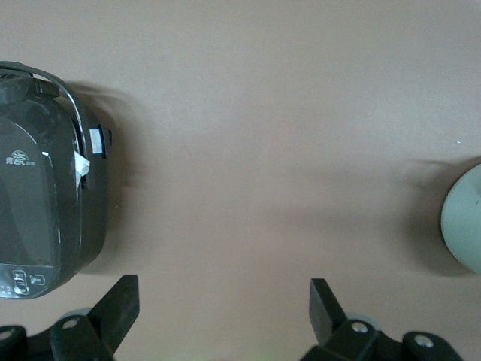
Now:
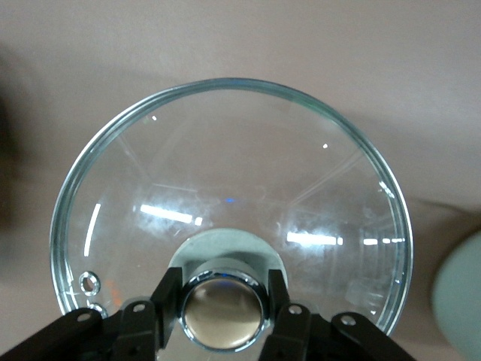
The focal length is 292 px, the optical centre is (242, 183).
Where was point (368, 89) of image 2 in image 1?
[367, 92]
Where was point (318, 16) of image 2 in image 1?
[329, 53]
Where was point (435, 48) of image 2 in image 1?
[403, 63]
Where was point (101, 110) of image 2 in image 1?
[192, 128]
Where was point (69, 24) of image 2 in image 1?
[171, 76]
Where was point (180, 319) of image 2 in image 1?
moved
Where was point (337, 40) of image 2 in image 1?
[343, 65]
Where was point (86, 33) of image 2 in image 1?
[181, 80]
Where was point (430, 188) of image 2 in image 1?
[420, 152]
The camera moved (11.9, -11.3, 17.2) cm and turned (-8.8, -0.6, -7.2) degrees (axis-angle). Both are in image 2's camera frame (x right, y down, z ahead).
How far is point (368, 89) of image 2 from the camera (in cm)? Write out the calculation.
Same point in image 1: (367, 92)
Lens distortion: small
Corrected for the turn = (367, 92) rotated by (8.8, 0.6, 7.2) degrees = (392, 58)
Disparity in y = 58 − 89 = -31 px
Pixels from centre = 58 − 183 = -125 px
Depth = (focal length × move down − pixels from centre × move ahead) / disparity = (292 × (-11.3) − (-125) × 17.2) / (-31) = (-3299.6 − (-2150)) / (-31) = -1149.6 / (-31) = 37.1 cm
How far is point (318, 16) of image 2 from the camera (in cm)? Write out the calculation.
Same point in image 1: (329, 53)
Lens distortion: small
Corrected for the turn = (329, 53) rotated by (8.8, 0.6, 7.2) degrees = (360, 8)
Disparity in x = 360 − 318 = 42 px
Pixels from centre = 360 − 242 = 118 px
Depth = (focal length × move right − pixels from centre × move ahead) / disparity = (292 × 11.9 − 118 × 17.2) / 42 = (3474.8 − 2029.6) / 42 = 1445.2 / 42 = 34.4 cm
